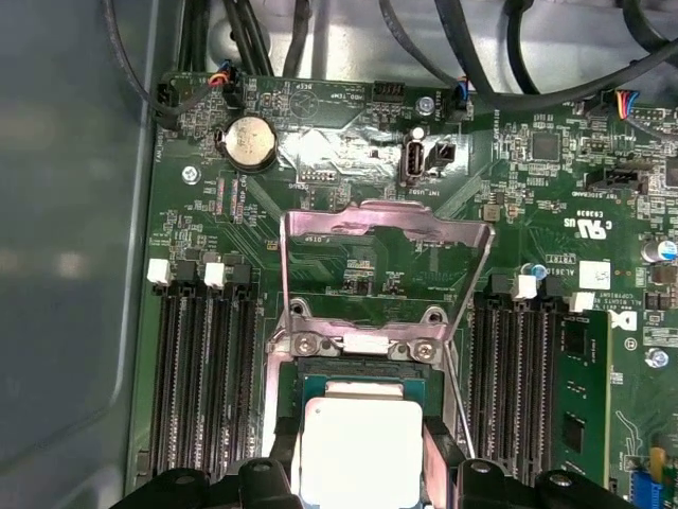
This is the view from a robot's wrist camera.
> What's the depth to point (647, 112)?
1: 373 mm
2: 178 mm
2
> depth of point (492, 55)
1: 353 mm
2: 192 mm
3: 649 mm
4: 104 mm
2
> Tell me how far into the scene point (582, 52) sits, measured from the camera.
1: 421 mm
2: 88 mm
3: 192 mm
3
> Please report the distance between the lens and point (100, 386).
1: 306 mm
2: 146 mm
2
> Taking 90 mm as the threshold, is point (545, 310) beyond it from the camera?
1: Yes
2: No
1
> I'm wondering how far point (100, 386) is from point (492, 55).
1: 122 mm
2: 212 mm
2
